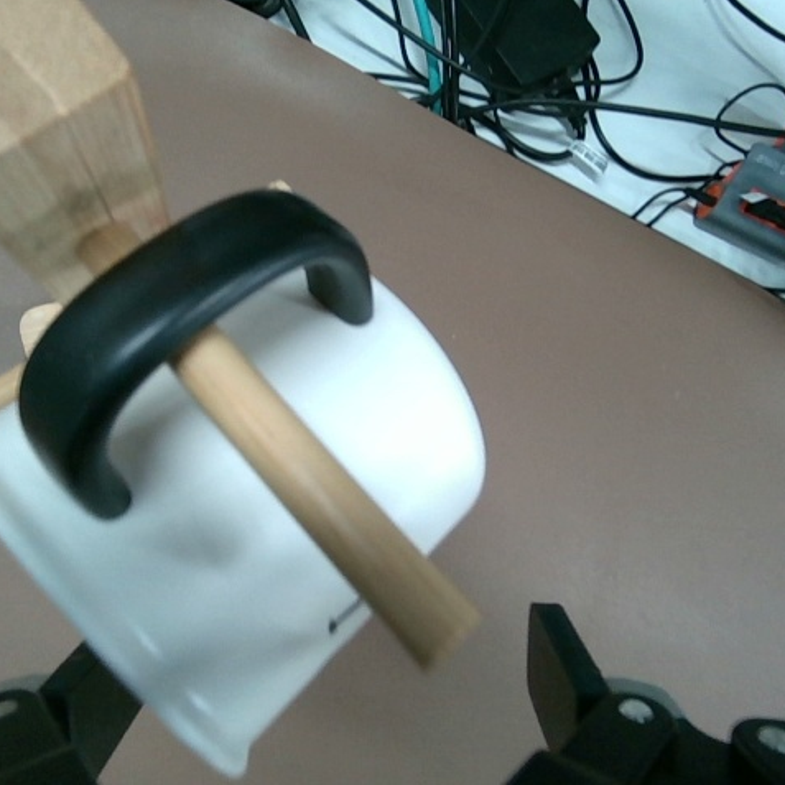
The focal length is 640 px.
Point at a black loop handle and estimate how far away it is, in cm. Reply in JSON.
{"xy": [135, 316], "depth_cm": 8.7}
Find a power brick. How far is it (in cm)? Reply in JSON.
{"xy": [542, 40], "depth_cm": 47.5}
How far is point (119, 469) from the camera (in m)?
0.111
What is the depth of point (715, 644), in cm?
45.6
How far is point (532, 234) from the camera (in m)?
0.471
